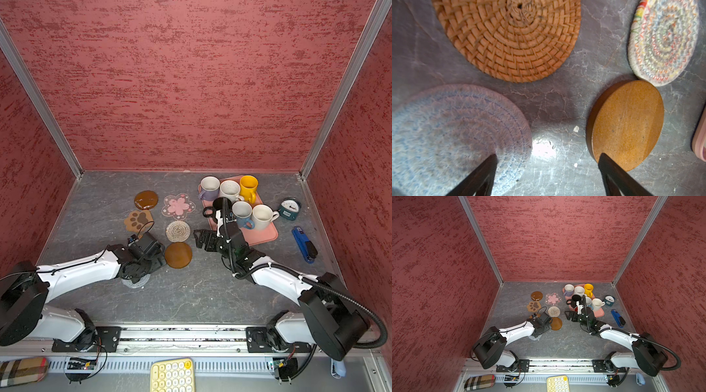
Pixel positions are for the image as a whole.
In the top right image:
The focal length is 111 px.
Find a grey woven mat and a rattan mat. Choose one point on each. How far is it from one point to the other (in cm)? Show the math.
Grey woven mat: pixel (450, 132), depth ≈ 9.1 cm
Rattan mat: pixel (510, 37), depth ≈ 8.6 cm
Offset in the image plane ≈ 8.8 cm
Depth offset = 9.1 − 8.6 = 0.5 cm
Distance = √(offset in the image plane² + depth offset²) = √(8.8² + 0.5²) = 8.8 cm
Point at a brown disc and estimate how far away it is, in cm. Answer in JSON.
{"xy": [627, 123], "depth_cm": 12.8}
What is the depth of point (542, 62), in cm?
9.7
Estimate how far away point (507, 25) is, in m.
0.084
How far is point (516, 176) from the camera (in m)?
0.107
